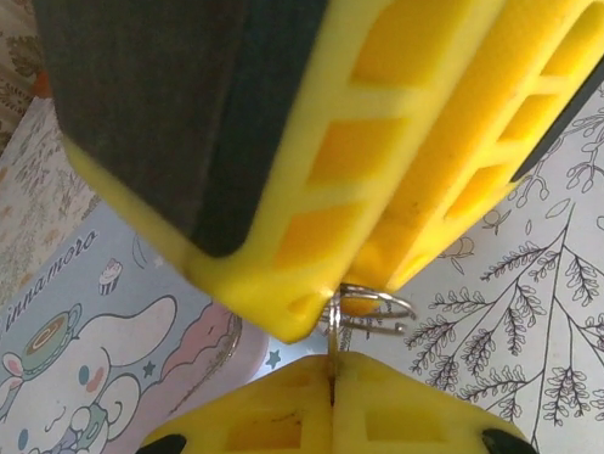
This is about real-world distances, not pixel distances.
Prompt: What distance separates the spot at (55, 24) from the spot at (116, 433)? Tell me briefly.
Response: Looks like 5.6 inches.

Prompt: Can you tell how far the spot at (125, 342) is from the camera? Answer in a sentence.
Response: The spot at (125, 342) sits about 6.9 inches away.

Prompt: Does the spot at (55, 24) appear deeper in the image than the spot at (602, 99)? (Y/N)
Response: N

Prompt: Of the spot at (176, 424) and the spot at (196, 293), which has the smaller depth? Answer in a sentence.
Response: The spot at (176, 424) is the nearer one.

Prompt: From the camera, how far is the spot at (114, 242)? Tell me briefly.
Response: Approximately 8.3 inches.

